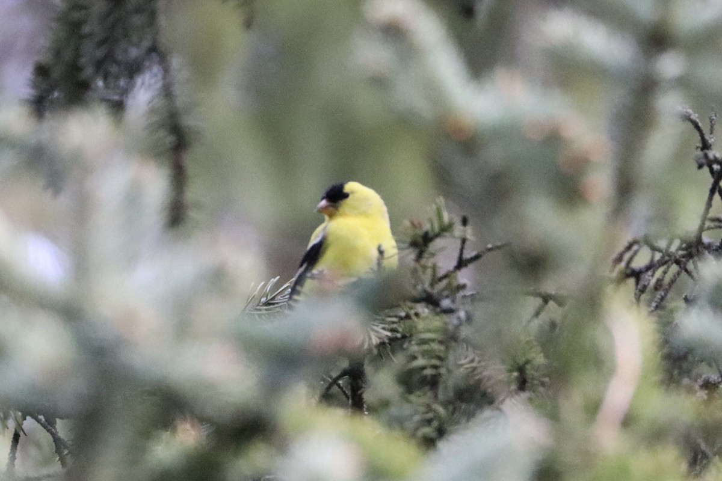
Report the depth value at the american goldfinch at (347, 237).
69 cm
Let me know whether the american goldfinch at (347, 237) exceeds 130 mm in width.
no
